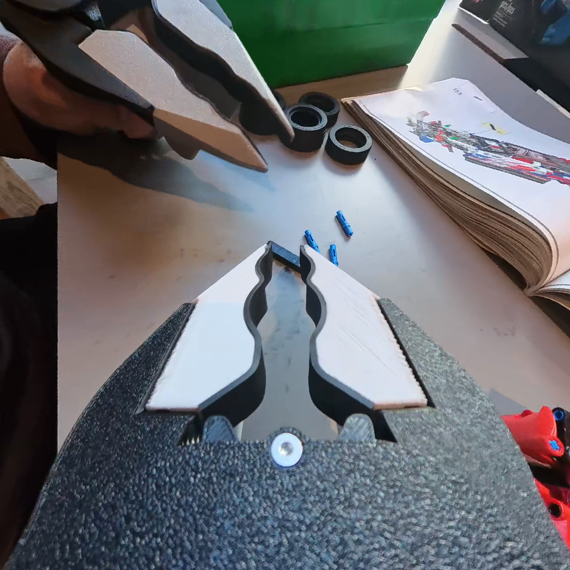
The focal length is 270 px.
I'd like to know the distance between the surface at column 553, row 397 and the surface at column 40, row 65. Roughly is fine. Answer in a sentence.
A string stretched from the surface at column 553, row 397 to the surface at column 40, row 65 would measure 37 centimeters.

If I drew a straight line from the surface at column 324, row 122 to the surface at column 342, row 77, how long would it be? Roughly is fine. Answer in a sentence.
The segment joining the surface at column 324, row 122 and the surface at column 342, row 77 has a length of 14 centimeters.

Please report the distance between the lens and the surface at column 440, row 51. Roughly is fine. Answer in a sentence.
The estimated depth of the surface at column 440, row 51 from the camera is 39 centimeters.

